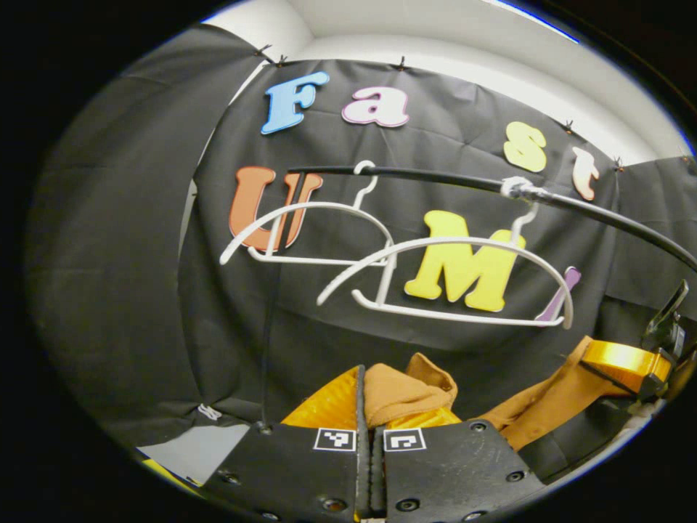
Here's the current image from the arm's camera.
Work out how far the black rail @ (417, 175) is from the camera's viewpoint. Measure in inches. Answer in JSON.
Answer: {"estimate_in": 11.0}
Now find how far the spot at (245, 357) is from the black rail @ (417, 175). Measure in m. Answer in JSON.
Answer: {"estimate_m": 0.903}
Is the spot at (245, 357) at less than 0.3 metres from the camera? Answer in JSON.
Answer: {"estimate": false}
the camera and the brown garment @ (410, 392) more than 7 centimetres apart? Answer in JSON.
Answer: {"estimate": true}
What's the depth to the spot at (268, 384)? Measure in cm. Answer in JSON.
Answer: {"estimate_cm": 76.7}
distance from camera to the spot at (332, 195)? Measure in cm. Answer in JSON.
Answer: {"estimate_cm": 64.3}
